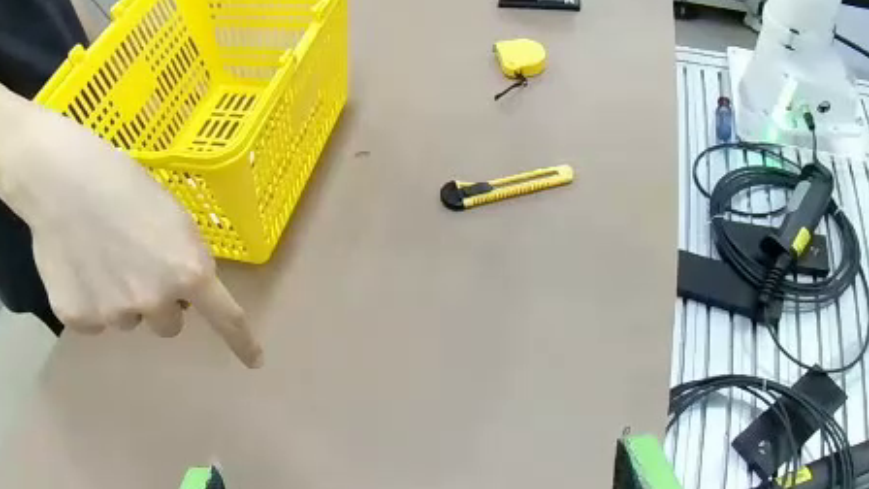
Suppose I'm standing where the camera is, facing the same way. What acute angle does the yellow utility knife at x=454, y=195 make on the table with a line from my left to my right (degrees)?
16°

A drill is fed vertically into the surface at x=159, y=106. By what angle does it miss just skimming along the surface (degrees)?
5°

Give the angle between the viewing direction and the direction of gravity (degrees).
39°

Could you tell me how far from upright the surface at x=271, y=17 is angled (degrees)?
5°

